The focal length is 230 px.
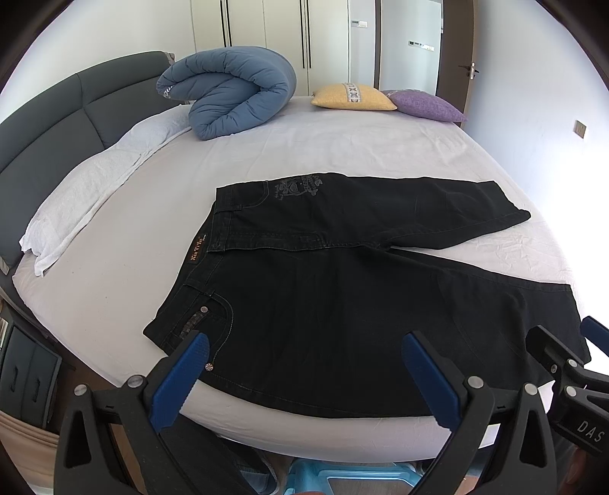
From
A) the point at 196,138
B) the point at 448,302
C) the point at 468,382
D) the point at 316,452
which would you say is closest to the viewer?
the point at 468,382

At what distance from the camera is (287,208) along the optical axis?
414 mm

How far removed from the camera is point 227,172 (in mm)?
550

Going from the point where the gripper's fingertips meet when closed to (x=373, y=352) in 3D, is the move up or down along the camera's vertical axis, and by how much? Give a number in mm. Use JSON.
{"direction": "down", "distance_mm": 66}

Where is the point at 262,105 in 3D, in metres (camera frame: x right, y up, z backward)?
(-0.158, 0.568, -0.716)

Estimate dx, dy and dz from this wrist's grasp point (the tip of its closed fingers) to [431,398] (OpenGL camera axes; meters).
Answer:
(0.053, -0.023, 0.056)

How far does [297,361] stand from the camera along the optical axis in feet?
0.765

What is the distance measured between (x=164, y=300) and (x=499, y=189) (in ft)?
2.610

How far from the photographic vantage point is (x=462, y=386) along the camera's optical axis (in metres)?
0.062

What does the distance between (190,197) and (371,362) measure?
498mm

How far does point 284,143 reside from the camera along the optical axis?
64.8cm

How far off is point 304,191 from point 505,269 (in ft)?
1.345

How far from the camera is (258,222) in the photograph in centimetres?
39.2

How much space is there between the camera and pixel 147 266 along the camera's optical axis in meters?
0.352

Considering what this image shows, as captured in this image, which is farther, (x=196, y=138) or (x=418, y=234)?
(x=196, y=138)

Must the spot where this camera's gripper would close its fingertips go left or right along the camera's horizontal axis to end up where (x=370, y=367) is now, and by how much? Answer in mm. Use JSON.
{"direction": "right", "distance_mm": 70}

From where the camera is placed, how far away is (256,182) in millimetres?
481

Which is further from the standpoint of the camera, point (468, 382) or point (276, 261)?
point (276, 261)

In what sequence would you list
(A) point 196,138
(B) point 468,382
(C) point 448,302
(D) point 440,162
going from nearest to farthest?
(B) point 468,382 → (C) point 448,302 → (D) point 440,162 → (A) point 196,138

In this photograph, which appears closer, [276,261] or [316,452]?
[316,452]

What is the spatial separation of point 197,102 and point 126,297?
82.8 cm

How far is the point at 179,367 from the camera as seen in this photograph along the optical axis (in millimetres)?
77

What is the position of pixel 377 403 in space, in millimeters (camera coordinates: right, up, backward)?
(73, -145, -195)

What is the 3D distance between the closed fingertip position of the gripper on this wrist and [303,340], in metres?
0.130

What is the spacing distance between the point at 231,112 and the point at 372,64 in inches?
111.67

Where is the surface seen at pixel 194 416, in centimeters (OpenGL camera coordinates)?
(-12.4, -17.6, -19.7)

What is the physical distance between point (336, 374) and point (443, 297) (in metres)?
0.174
